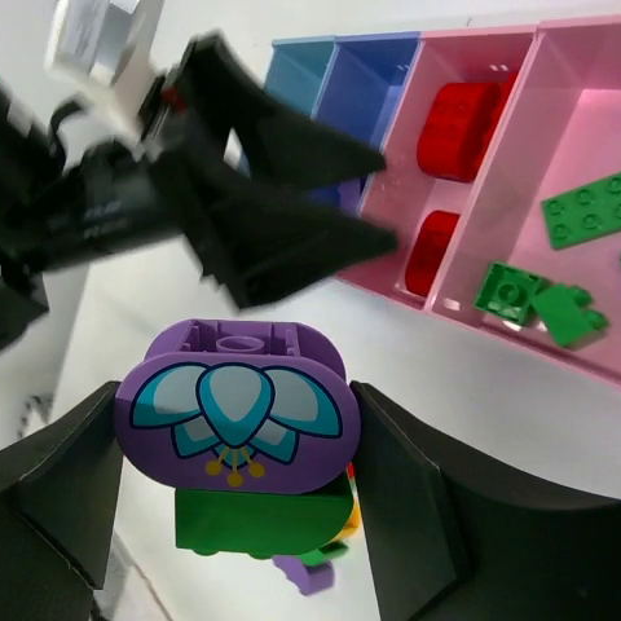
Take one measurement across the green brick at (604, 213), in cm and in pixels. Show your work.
True size ≈ 3.1 cm
Endpoints: (594, 182), (611, 233)
Size in the image = √((611 − 594)² + (233 − 182)²) = 54 px
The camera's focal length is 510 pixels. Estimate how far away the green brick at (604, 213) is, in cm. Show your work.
Depth = focal length × true size ÷ size in the image = 510 × 3.1 ÷ 54 = 29.3 cm
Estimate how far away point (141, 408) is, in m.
0.126
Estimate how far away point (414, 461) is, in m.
0.090
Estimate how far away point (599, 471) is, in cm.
28.4
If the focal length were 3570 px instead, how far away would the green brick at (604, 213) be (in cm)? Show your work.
Depth = focal length × true size ÷ size in the image = 3570 × 3.1 ÷ 54 = 204.9 cm
